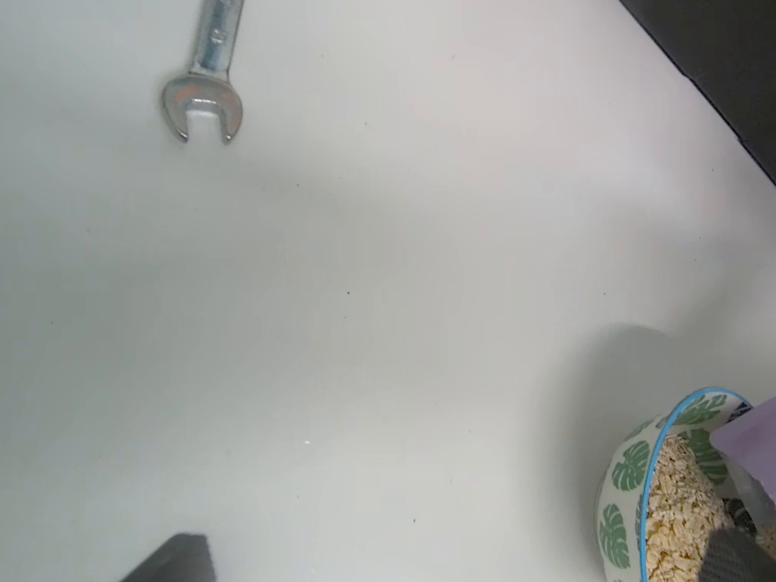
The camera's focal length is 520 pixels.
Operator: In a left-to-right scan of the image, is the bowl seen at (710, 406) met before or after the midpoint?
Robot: after
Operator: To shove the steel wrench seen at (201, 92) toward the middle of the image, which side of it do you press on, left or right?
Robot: left
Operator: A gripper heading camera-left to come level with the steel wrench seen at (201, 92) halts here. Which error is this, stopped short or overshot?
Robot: stopped short
